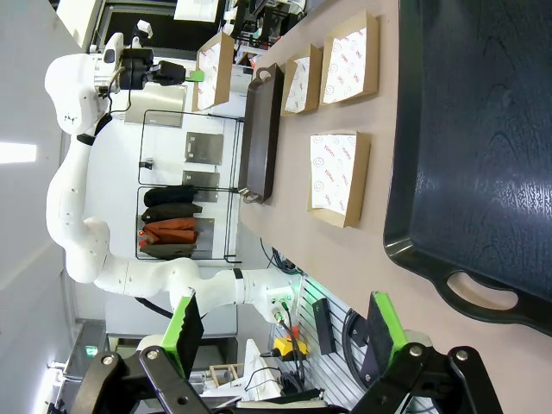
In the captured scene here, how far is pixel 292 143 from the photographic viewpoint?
71.1 cm

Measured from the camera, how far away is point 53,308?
9.861ft

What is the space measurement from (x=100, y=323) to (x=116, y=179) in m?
2.128

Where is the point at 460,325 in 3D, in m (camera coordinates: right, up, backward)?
(0.195, -0.119, -0.279)

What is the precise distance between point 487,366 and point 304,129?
1.829ft

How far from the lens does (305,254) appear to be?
63.4cm

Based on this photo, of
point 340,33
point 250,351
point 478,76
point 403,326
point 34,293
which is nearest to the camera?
point 478,76

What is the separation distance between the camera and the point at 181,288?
0.876 metres

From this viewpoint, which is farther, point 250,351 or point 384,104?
point 250,351

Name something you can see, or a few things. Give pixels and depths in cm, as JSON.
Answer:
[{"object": "black tray", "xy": [466, 130], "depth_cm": 27.8}]

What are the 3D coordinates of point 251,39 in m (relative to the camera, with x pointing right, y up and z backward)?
(-0.259, 1.768, -2.829)

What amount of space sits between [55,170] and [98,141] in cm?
82.0

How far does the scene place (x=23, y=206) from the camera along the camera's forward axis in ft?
7.579

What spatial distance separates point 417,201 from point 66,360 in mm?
4624

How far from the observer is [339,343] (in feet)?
2.419

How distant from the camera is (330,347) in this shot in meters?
0.764

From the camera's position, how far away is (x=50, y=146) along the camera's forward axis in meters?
2.883

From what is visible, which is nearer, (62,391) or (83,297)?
(62,391)
